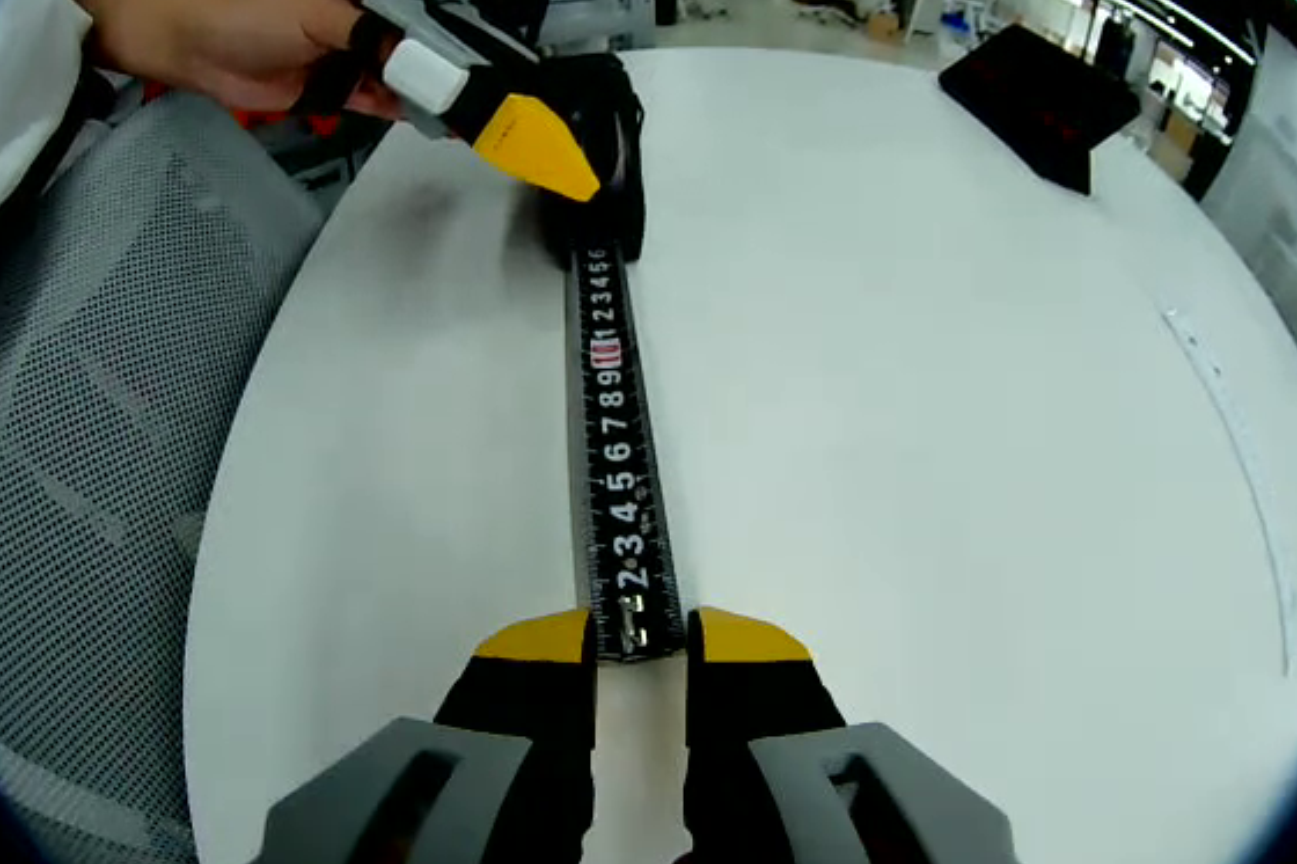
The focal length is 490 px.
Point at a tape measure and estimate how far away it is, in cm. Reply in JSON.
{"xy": [628, 577], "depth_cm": 11.4}
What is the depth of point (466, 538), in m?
0.15
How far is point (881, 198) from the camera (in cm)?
26.1
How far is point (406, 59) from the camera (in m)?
0.14
